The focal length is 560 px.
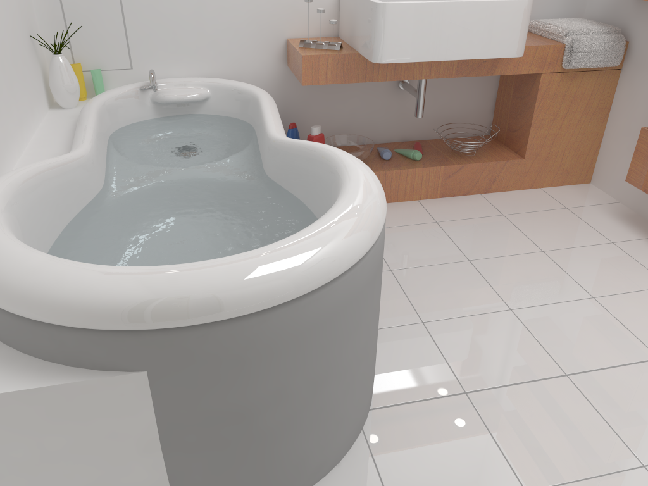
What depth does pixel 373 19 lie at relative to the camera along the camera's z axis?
211cm

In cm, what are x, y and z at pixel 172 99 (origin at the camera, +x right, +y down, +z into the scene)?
(-64, -61, 238)

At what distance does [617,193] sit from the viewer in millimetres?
2744

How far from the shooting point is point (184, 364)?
102 cm

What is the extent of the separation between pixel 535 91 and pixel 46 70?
2.17 metres

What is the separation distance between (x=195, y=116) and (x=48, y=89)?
61 cm

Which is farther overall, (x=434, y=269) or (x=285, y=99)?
(x=285, y=99)

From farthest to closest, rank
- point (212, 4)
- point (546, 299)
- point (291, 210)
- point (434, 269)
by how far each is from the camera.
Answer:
point (212, 4)
point (434, 269)
point (546, 299)
point (291, 210)

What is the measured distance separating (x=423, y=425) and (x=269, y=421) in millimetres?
550

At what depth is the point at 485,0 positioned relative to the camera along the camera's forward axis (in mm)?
2131

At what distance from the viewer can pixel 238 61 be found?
2566 mm

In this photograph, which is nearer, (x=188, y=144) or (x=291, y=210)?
(x=291, y=210)

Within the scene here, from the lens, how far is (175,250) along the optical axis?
1.48m

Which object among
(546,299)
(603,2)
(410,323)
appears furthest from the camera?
(603,2)

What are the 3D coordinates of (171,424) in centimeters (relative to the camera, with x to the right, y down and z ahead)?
(-30, 35, 109)

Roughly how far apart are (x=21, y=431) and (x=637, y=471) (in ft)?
4.64

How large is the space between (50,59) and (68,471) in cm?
190

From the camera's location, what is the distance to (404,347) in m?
1.81

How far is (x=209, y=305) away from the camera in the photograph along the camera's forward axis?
975 mm

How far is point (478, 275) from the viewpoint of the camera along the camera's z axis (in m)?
2.17

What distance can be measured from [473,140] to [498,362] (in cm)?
156

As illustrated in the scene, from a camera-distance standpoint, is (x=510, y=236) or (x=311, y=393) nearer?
(x=311, y=393)

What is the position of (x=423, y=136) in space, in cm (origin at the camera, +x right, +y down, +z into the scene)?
(52, -56, 297)
